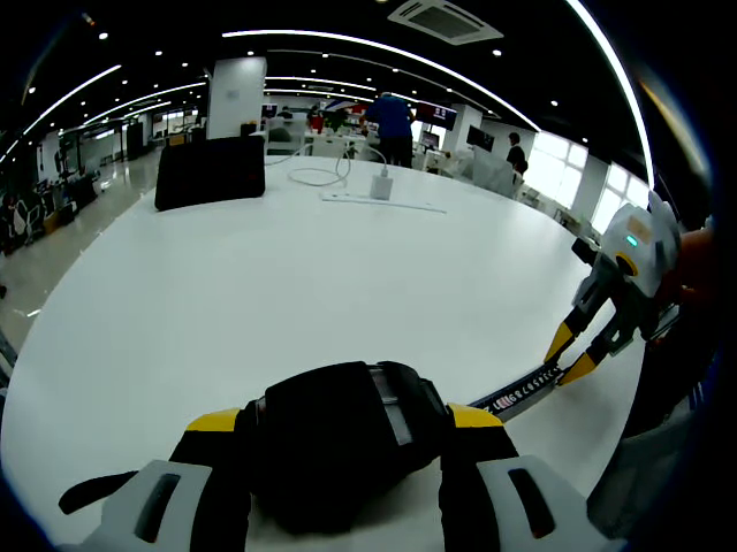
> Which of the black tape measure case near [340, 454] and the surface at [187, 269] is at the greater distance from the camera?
The surface at [187, 269].
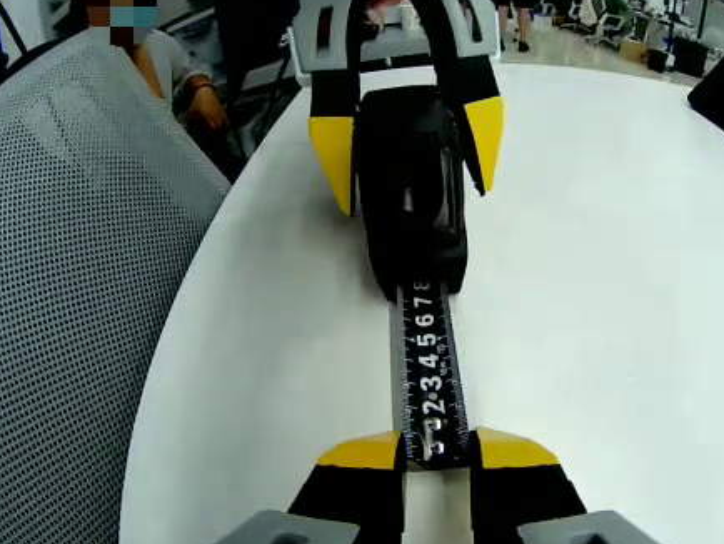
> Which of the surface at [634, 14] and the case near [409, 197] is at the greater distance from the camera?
The surface at [634, 14].
